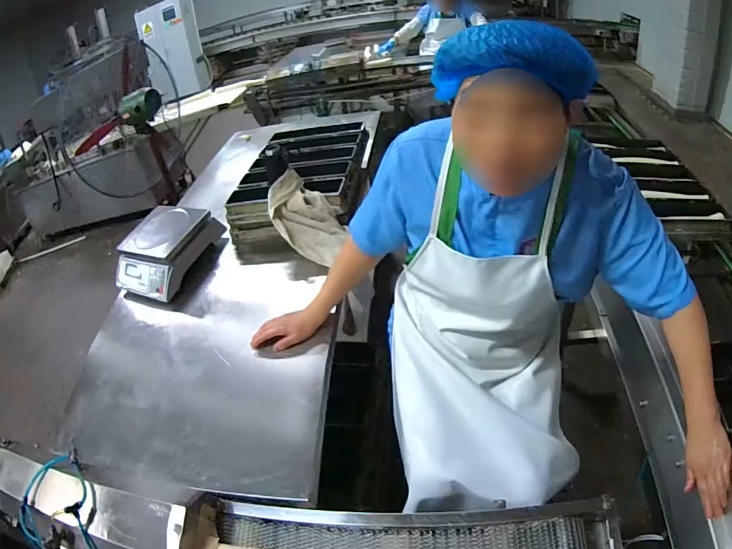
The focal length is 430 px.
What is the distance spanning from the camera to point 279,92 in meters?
3.032

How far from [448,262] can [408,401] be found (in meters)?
0.356

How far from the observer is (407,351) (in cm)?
92.4

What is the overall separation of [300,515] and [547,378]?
596mm

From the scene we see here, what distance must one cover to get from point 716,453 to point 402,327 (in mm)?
691

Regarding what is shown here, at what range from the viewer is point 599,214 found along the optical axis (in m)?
0.605

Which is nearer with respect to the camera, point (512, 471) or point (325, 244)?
point (512, 471)

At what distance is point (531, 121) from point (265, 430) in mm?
736

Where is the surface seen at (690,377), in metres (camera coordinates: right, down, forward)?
(0.533, 0.173, 0.548)

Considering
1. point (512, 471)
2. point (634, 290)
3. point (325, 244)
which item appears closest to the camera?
point (634, 290)

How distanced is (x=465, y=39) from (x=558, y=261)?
1.328ft

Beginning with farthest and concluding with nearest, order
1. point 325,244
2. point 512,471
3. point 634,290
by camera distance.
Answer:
1. point 325,244
2. point 512,471
3. point 634,290

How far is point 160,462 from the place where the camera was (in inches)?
31.60

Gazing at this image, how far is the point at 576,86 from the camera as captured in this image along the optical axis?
0.478 meters

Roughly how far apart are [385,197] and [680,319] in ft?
1.862

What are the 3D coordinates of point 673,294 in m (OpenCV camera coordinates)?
(0.510, 0.030, 0.582)

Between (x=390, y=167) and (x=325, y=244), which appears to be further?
(x=325, y=244)

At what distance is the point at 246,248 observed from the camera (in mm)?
1327

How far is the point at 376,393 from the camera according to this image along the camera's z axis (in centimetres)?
121.3

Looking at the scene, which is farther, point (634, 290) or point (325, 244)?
point (325, 244)

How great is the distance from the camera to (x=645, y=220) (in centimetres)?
58.8

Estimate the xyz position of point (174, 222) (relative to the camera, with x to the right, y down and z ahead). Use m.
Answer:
(-0.606, -0.163, 1.239)

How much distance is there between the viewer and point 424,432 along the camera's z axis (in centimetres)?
85.7
